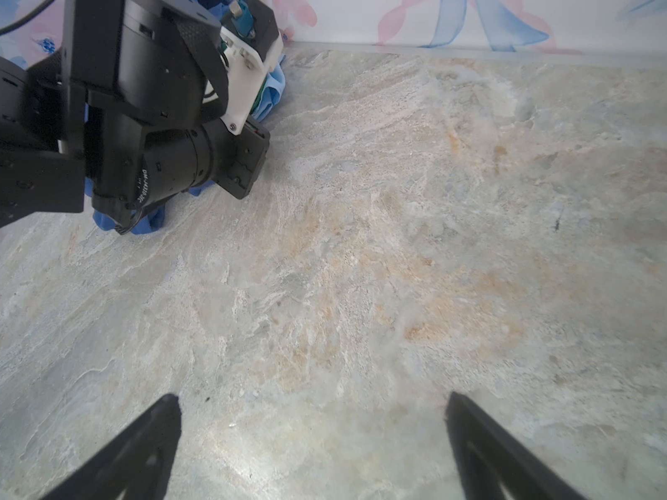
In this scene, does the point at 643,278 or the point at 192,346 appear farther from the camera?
the point at 192,346

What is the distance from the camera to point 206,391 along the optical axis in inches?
11.27

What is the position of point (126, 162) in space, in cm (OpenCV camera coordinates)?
(-13.0, -5.2, 16.8)

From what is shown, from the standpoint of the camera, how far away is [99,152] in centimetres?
16.3

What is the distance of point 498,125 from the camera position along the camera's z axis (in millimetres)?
288

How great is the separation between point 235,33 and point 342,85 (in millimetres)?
171

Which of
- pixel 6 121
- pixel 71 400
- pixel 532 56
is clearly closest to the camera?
pixel 6 121

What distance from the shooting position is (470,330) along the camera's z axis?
0.240m

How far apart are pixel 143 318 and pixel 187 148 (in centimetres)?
24.1

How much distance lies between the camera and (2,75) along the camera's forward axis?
0.449ft

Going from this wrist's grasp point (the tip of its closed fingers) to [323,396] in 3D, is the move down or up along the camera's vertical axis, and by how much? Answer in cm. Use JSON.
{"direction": "down", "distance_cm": 7.4}

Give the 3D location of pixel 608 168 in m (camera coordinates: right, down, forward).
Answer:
(0.227, -0.064, 0.250)

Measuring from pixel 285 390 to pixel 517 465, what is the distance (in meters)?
0.232

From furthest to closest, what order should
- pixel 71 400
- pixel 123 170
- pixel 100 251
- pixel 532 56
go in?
pixel 100 251, pixel 71 400, pixel 532 56, pixel 123 170

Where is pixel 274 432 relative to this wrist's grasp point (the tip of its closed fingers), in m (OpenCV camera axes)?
(-0.048, 0.108, 0.162)

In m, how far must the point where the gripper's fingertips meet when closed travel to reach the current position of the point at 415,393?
0.171

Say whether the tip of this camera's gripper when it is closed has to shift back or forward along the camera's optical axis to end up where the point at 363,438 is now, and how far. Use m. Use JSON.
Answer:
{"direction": "forward", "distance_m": 0.142}

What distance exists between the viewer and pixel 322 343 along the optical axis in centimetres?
26.9

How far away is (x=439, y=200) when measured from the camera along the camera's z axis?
0.923 feet

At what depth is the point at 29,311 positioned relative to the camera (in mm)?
406

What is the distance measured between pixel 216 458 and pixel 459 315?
0.845 feet

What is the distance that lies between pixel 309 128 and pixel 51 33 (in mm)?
583

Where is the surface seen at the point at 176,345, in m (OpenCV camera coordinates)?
(-0.182, 0.103, 0.313)

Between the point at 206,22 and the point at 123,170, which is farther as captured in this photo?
the point at 123,170

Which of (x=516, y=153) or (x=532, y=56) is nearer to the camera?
(x=516, y=153)

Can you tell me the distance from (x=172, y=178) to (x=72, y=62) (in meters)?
0.078

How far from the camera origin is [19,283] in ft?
1.427
